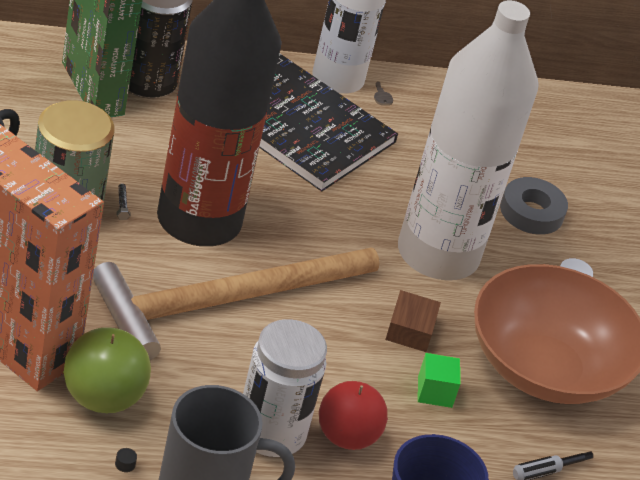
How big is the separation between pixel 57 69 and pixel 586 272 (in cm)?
61.0

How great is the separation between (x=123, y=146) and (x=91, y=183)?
0.487 ft

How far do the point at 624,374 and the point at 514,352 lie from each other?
4.32 inches

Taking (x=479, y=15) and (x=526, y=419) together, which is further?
(x=479, y=15)

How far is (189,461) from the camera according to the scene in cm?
168.1

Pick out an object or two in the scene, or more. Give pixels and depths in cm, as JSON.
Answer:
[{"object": "hammer", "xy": [218, 290], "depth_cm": 191.6}, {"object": "bowl", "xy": [558, 333], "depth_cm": 198.8}]

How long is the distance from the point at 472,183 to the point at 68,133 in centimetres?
39.4

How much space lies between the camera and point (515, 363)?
1.95 m

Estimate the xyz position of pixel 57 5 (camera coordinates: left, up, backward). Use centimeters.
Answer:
(31.2, 27.8, -235.7)

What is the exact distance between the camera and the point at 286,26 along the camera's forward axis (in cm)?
240.1

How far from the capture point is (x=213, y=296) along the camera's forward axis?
191.4cm

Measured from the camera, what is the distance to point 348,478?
180.5cm

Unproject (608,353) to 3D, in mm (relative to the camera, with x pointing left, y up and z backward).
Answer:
(-286, -112, -1966)

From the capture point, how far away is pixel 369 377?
6.241 ft

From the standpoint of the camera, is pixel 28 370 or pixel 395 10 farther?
pixel 395 10

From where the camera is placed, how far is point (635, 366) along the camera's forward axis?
6.309 feet

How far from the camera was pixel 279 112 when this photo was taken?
2146 millimetres

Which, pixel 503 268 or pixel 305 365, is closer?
pixel 305 365
